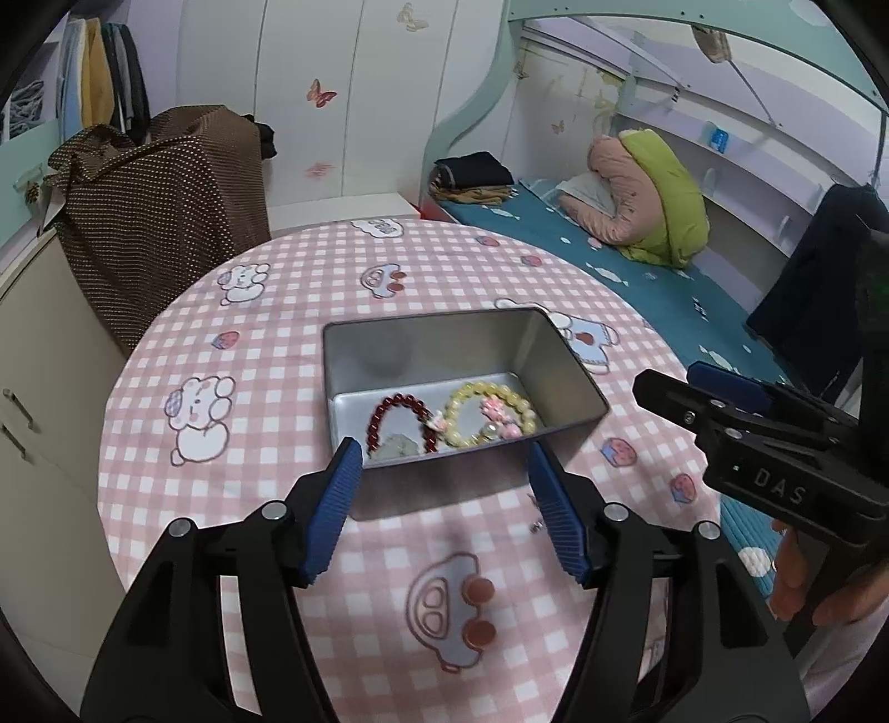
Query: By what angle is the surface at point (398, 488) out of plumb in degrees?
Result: 1
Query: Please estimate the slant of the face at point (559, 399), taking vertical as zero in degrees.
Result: 1
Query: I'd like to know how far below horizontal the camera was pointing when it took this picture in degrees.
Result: 45
